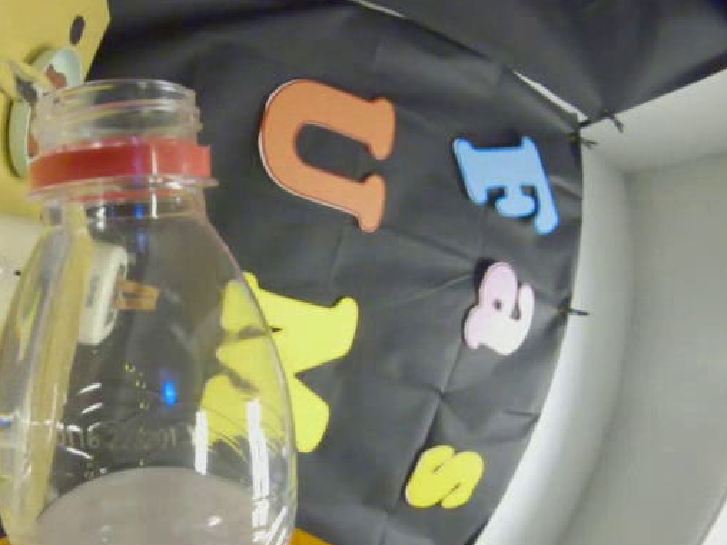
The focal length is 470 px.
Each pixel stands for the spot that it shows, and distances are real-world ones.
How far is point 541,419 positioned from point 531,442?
92mm

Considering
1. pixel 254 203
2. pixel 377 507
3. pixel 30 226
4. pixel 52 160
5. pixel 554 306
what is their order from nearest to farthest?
pixel 52 160, pixel 30 226, pixel 254 203, pixel 377 507, pixel 554 306

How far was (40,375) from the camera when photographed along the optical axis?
0.065 m

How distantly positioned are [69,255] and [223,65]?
35.99 inches

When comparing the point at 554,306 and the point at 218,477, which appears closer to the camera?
the point at 218,477

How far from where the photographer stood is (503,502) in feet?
4.671

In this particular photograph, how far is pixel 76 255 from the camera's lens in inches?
2.80

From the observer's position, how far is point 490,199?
1.232 metres

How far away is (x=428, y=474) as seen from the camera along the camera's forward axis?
1126mm

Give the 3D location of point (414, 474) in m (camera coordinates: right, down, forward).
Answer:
(0.167, 0.556, 1.095)

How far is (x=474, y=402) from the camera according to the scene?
3.949 feet

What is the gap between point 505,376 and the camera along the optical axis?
127.8 centimetres

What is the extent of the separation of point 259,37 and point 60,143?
3.201ft

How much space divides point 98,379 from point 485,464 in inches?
55.08

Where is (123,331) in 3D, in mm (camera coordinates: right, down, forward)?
(-40, 11, 70)

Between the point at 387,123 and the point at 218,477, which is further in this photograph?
the point at 387,123

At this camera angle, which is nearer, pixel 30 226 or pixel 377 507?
pixel 30 226

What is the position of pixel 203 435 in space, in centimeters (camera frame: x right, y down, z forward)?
(-2.7, 3.3, 7.4)

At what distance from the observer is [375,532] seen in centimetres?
103.3

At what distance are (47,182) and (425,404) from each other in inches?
43.86

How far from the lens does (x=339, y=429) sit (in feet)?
3.138

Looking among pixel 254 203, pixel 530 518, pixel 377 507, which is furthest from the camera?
pixel 530 518

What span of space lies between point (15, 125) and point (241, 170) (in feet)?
1.495
